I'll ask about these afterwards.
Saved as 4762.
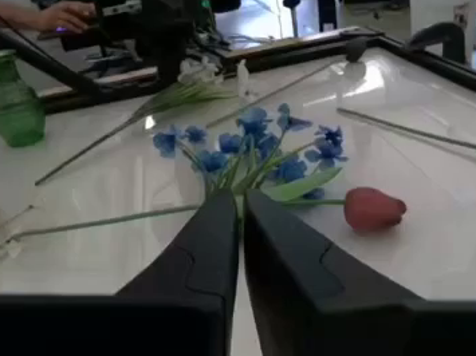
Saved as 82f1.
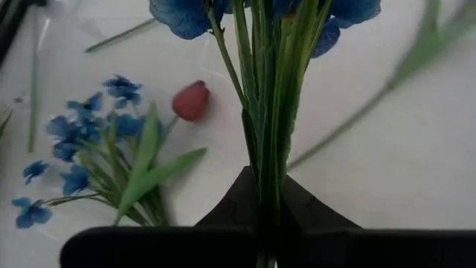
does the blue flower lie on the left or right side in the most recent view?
left

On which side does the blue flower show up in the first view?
right

